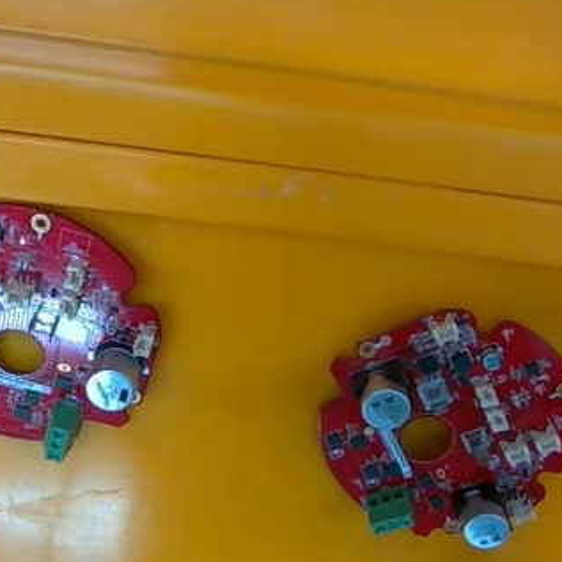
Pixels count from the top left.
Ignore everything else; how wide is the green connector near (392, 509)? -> 0.7 inches
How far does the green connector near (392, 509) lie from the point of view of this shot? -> 10.1 inches
